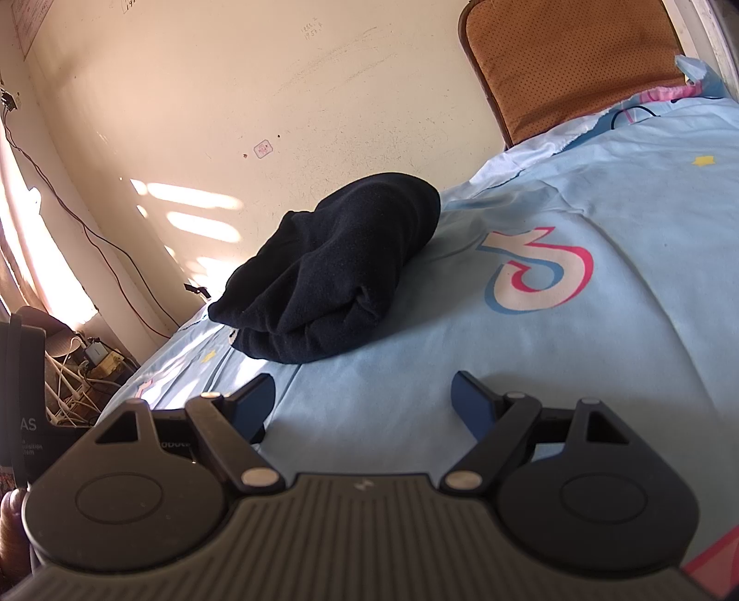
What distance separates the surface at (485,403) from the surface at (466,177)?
About 41.5 centimetres, straight-line.
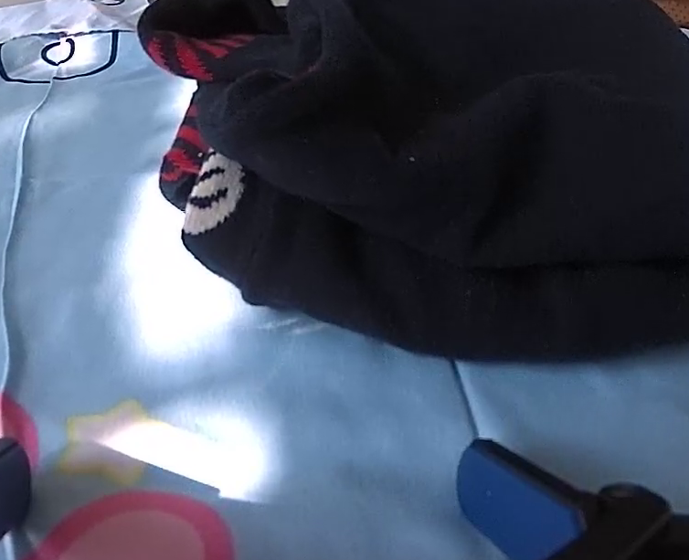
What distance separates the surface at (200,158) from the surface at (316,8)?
About 5.2 centimetres, straight-line.
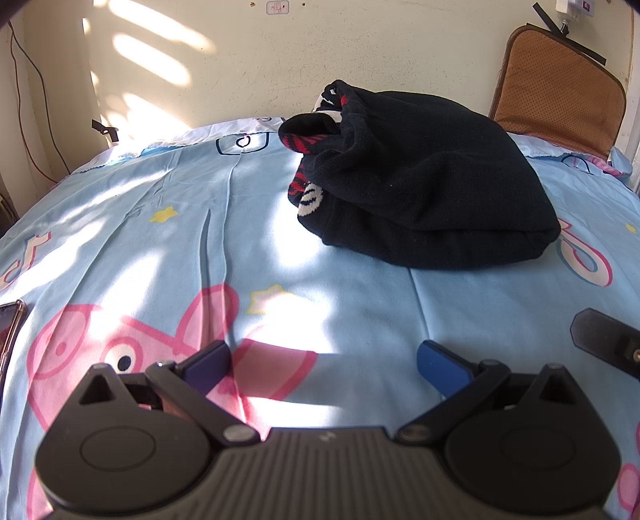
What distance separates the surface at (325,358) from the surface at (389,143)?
About 13.1 centimetres, straight-line.
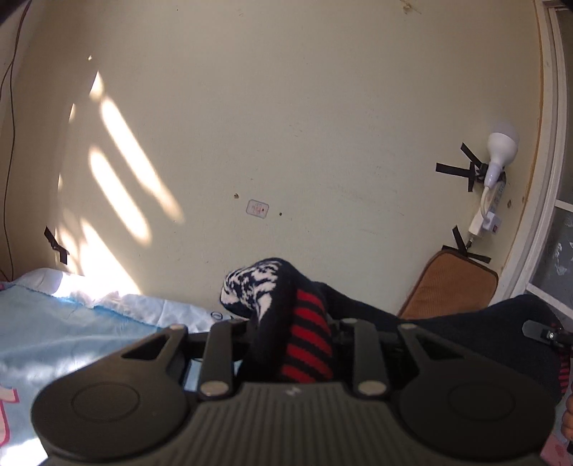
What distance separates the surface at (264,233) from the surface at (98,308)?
About 30.4 centimetres, straight-line.
